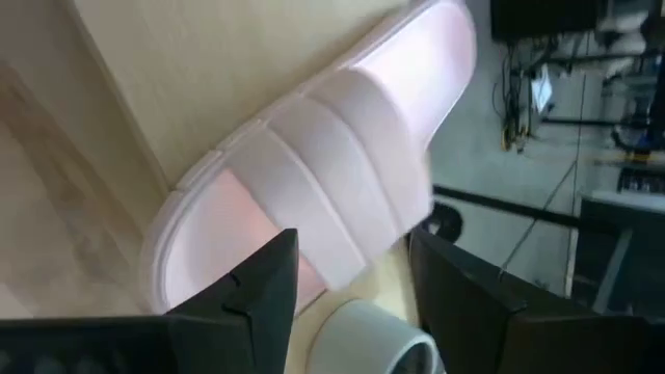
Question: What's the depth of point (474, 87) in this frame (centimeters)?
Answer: approximately 217.5 centimeters

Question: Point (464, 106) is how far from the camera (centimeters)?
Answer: approximately 213.2 centimeters

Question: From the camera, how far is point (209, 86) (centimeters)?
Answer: approximately 14.9 centimeters

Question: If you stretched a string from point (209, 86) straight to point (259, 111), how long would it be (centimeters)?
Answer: approximately 2.8 centimeters

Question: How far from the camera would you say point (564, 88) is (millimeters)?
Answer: approximately 3010 millimeters

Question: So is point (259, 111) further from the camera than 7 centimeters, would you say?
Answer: yes

